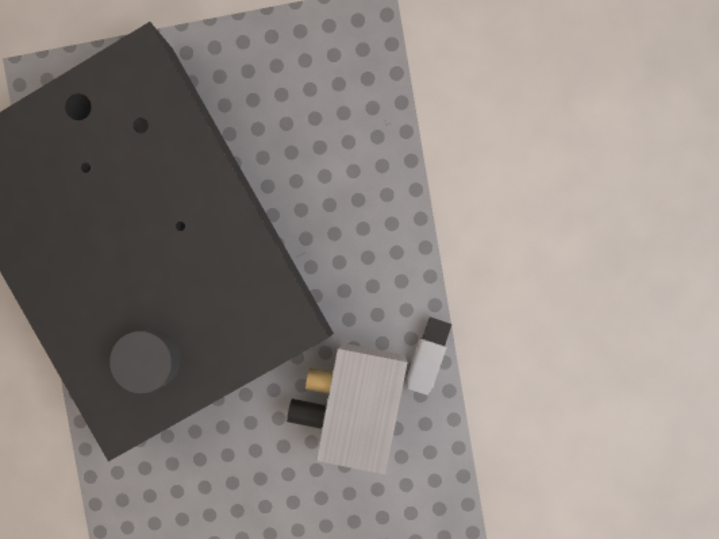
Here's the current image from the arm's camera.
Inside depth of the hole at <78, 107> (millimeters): 24
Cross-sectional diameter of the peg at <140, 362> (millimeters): 33
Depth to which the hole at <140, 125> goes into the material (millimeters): 7
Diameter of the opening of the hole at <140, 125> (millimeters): 9
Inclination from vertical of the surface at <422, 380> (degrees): 87
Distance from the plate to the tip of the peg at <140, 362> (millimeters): 16
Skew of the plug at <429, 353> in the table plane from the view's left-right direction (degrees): 72
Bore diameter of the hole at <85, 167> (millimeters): 6
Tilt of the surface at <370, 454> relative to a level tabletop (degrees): 0
